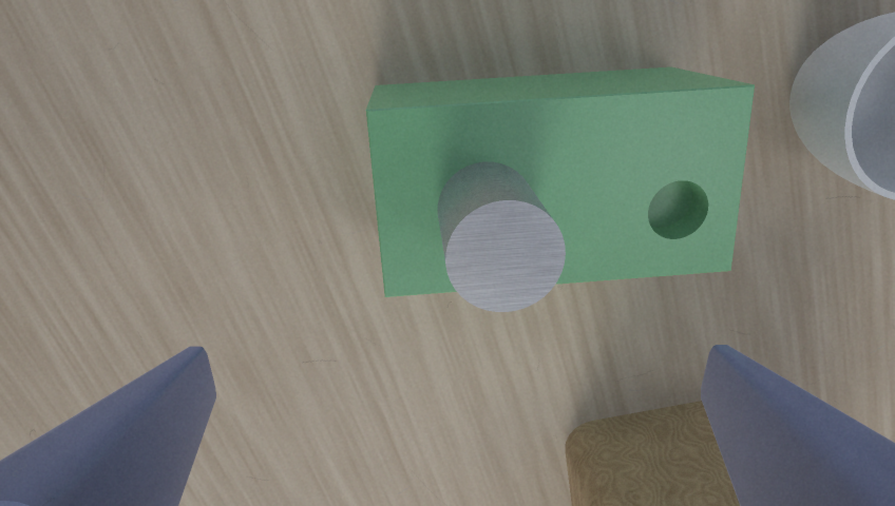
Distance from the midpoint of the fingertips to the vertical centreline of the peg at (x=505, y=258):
2 centimetres
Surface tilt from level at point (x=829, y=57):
81 deg
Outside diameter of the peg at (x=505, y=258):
3 centimetres
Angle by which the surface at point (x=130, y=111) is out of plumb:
90 deg
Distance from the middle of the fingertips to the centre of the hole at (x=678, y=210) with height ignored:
8 centimetres
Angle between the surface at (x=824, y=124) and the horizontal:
88 deg
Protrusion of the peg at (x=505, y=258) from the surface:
4 centimetres
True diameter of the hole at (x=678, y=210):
2 centimetres
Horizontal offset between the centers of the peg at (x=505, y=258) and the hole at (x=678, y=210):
6 centimetres
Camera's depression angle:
68 deg
